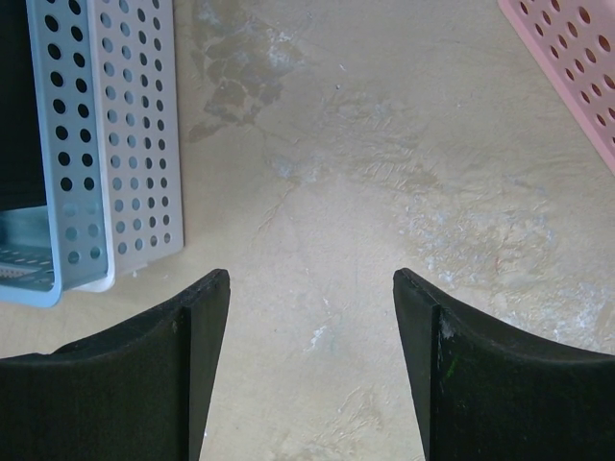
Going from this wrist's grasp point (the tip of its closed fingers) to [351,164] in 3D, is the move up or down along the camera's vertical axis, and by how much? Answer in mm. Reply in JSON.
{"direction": "up", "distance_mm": 66}

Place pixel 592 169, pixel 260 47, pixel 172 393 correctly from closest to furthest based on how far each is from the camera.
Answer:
pixel 172 393 < pixel 592 169 < pixel 260 47

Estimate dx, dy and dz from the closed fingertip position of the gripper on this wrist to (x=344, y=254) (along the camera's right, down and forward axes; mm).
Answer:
(24, -2, 129)

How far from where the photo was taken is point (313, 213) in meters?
0.282

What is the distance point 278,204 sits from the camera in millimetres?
292

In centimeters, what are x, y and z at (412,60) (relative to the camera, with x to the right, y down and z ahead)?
(6.4, -11.3, 24.2)

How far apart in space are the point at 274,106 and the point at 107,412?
0.827 ft

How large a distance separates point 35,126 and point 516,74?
0.282 meters

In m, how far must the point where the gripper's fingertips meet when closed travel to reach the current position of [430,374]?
0.062

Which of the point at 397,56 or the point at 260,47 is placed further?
the point at 260,47

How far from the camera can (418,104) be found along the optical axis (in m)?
0.245

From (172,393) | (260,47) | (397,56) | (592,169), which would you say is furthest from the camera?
(260,47)

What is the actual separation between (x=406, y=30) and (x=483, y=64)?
0.176ft

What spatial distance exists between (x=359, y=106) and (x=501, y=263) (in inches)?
5.51

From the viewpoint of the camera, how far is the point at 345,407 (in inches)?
11.69

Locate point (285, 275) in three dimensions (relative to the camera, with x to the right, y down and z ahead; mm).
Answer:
(-22, 31, 298)

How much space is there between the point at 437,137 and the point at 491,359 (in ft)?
0.660

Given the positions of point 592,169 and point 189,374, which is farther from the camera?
point 592,169

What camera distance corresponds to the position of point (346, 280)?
0.281 metres

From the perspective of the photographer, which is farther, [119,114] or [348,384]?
[348,384]

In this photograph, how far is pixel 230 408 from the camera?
33.9 centimetres

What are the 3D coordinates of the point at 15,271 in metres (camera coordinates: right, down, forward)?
(-0.227, 0.027, 0.284)

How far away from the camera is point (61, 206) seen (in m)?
0.214

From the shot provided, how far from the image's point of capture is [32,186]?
9.52 inches

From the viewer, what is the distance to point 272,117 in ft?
0.927

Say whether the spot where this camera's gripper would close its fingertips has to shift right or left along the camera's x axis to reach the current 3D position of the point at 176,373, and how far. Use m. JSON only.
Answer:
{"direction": "left", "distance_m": 0.033}

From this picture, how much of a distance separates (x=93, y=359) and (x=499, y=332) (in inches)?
3.14
